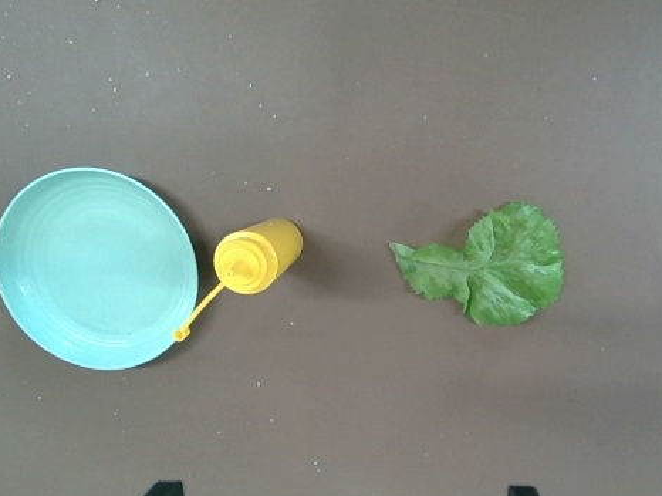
To fix the centring error on the mint-green plate at [94, 260], should the camera be rotated left or right?
Left
If the photo were rotated 360 degrees, which side would the mint-green plate at [94, 260] end up on, right or left?
Left
